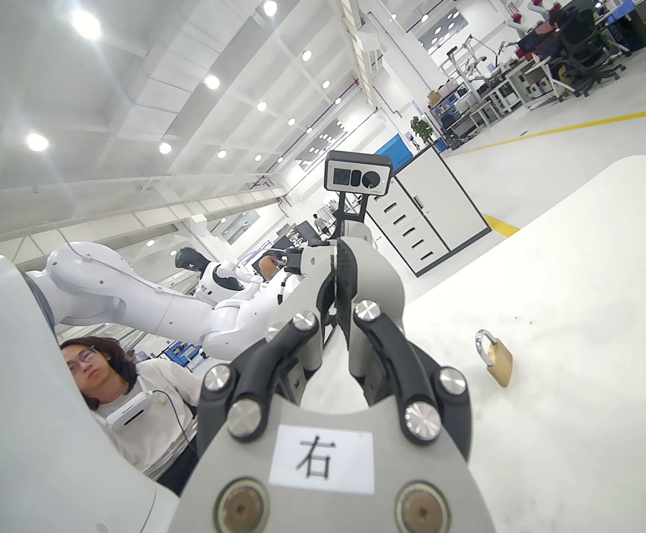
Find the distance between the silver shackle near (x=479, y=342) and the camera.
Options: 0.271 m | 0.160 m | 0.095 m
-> 0.271 m
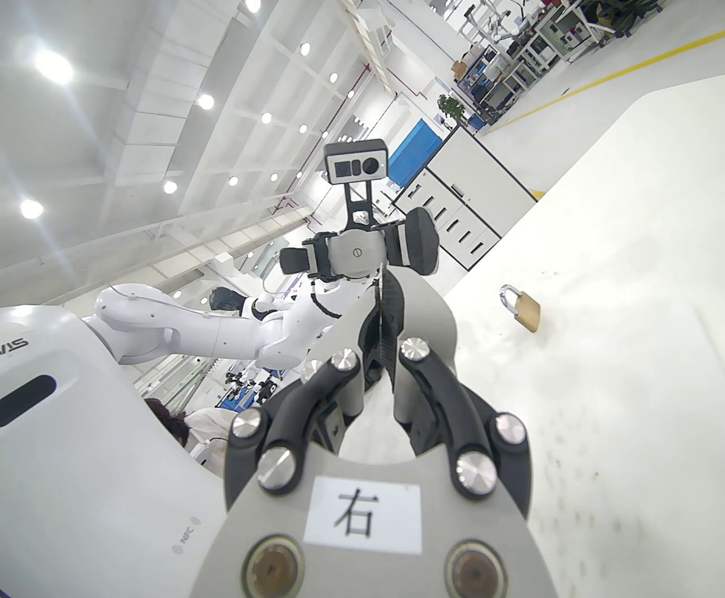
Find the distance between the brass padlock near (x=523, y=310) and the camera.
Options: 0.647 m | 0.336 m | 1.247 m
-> 0.336 m
